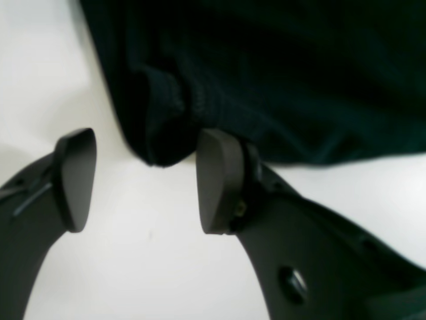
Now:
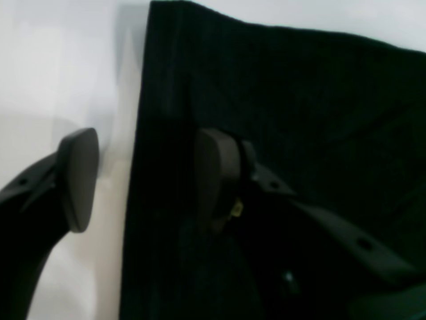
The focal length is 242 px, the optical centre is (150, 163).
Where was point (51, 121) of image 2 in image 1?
out of view
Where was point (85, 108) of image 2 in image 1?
out of view
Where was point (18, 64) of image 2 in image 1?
out of view
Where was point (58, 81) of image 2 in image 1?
out of view
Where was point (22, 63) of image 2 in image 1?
out of view
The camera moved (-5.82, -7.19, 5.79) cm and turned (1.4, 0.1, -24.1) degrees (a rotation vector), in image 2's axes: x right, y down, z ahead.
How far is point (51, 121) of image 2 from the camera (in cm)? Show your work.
In image 1: out of view, so can't triangulate
Estimated depth ≈ 12.5 cm
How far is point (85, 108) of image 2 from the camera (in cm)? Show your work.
In image 1: out of view, so can't triangulate
Estimated depth ≈ 12.6 cm
